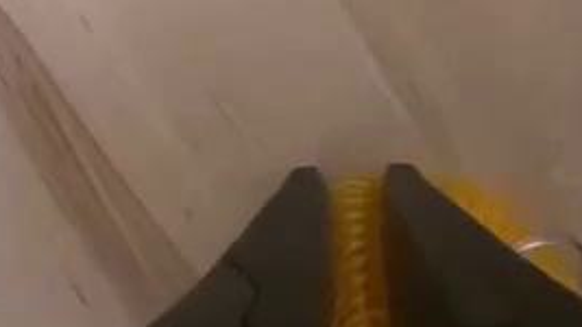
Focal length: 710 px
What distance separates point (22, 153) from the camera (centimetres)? Its depth is about 12.0 cm.
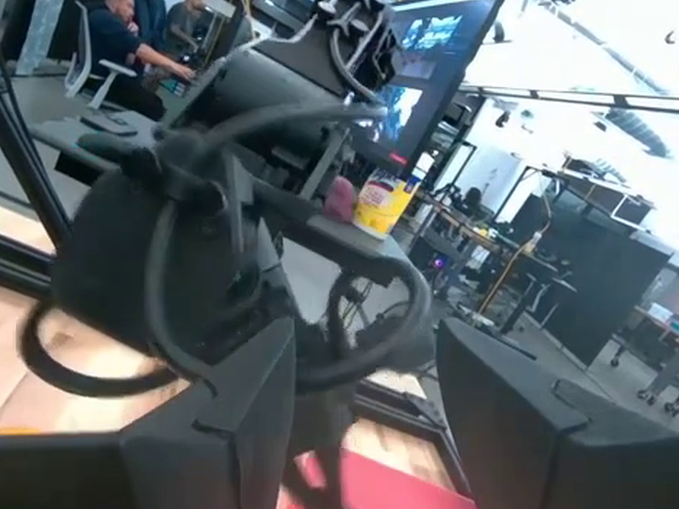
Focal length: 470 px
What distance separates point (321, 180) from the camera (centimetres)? Its depth is about 23.7 cm.
